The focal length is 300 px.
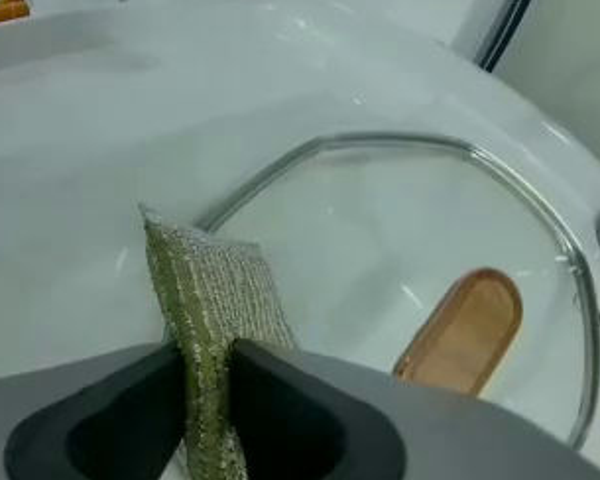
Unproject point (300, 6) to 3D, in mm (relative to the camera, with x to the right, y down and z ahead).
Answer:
(18, -310, 336)

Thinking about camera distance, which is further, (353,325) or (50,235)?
(353,325)

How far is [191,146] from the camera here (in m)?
0.191

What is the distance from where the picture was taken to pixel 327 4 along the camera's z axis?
0.323 meters

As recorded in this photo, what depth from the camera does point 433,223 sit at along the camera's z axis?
0.901 feet

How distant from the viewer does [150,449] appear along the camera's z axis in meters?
0.079

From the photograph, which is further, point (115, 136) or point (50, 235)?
point (115, 136)

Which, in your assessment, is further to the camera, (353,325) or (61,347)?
(353,325)

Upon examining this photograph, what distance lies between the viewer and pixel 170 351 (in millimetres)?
94

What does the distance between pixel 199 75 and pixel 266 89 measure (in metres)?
0.063

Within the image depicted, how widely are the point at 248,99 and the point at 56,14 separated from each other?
20.4 cm

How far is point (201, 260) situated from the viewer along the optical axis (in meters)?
0.105

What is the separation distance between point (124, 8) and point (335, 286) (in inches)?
13.56

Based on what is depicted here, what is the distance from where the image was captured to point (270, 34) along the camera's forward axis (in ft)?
1.056

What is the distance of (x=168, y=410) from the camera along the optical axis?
8.8 centimetres

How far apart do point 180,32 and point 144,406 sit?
332 mm

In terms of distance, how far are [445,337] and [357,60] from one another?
0.320 metres

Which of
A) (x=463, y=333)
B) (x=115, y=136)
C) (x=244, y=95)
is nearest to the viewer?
(x=463, y=333)

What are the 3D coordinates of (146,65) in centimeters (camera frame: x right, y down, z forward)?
(-13.0, -15.5, 21.0)

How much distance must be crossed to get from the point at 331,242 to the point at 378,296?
0.069 metres

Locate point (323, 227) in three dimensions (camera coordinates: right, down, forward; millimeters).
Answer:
(23, -12, 289)

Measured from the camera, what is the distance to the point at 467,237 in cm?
26.4

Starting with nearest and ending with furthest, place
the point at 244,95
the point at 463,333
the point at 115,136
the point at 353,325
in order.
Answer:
the point at 463,333
the point at 115,136
the point at 244,95
the point at 353,325
